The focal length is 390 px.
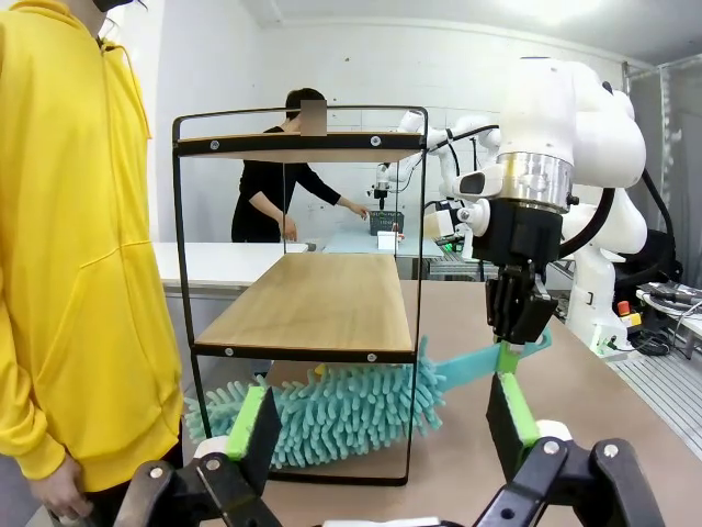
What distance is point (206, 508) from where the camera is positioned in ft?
0.311

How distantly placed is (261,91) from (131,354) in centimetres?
337.8

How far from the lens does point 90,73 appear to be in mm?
379

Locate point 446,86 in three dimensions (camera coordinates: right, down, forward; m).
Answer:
(0.807, -1.810, 3.266)

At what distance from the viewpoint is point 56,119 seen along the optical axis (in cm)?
32.2

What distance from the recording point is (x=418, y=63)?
3.216 meters

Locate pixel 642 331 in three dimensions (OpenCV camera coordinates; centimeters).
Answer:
(85.8, 14.3, 98.1)

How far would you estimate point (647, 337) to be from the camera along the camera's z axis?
95.9 centimetres

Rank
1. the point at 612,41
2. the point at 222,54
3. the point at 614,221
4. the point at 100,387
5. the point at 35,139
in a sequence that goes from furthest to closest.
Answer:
1. the point at 612,41
2. the point at 222,54
3. the point at 614,221
4. the point at 100,387
5. the point at 35,139

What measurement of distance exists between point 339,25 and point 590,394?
369.1cm

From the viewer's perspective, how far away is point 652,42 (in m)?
2.453

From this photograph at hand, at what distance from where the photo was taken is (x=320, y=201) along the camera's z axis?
356.8 cm

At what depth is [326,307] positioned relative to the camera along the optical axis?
43.2 centimetres

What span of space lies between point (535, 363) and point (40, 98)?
31.88 inches

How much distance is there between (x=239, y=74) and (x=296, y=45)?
0.764 meters

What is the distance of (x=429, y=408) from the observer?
355 mm

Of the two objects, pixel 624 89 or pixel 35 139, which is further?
pixel 624 89

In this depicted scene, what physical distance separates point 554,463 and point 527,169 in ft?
1.026

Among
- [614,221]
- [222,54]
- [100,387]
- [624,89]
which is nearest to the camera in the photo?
[100,387]

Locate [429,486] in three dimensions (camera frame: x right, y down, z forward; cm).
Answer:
(7.4, 21.3, 37.4)

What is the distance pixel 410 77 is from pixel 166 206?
251.8cm

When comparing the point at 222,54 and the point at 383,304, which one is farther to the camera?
the point at 222,54

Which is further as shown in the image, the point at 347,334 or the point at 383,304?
the point at 383,304
